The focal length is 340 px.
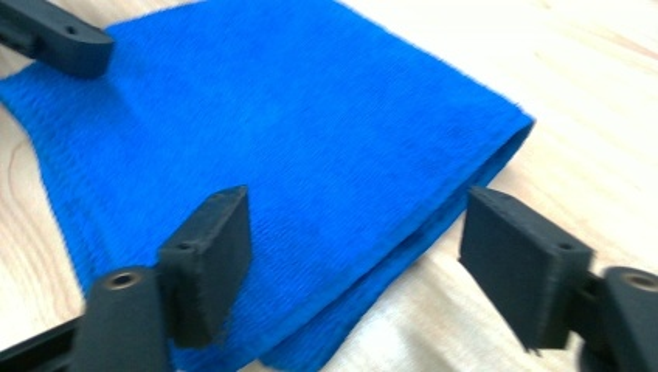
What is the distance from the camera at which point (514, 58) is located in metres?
0.188

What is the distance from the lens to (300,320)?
10.4 centimetres

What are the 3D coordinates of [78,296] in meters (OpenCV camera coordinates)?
(-0.087, 0.039, 0.116)

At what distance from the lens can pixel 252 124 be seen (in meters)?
0.140

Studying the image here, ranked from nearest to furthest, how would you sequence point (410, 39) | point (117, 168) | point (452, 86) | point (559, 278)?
point (559, 278) < point (117, 168) < point (452, 86) < point (410, 39)

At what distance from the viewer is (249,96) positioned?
14.7 cm

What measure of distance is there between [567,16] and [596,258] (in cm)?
16.6

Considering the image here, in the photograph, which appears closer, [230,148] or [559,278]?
[559,278]

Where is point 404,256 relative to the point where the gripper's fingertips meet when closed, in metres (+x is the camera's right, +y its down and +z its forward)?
(0.018, 0.019, 0.008)

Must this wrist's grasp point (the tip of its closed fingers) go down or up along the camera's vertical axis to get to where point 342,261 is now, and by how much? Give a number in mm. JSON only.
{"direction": "down", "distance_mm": 19}

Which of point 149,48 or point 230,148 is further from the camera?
point 149,48

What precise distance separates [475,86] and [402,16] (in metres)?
0.097

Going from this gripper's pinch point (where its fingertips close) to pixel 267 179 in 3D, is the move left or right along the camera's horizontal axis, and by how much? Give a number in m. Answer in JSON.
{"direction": "left", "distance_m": 0.032}

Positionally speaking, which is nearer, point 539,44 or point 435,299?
point 435,299

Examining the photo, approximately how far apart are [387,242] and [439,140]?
1.76 inches

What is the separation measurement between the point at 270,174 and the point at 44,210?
0.092 m

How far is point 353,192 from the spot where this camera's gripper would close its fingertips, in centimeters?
1.4

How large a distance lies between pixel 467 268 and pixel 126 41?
0.548ft

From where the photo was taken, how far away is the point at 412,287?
121mm

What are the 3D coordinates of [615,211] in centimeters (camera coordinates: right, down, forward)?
(11.9, 1.1, 13.9)

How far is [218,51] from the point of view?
15.5 cm

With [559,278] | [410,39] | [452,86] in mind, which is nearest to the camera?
[559,278]

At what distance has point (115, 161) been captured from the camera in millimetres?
121

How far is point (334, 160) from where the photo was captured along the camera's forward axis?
133 millimetres

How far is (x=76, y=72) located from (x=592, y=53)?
258 millimetres

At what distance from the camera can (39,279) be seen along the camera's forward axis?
0.119m

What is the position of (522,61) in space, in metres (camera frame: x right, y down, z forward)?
(0.109, -0.070, 0.188)
